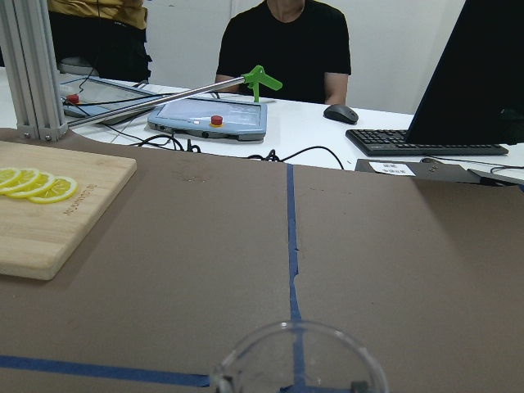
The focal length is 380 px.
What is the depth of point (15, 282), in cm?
35.8
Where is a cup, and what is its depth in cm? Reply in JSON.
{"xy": [293, 356], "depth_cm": 29.6}
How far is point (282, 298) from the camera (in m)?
0.38
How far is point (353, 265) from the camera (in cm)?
43.6
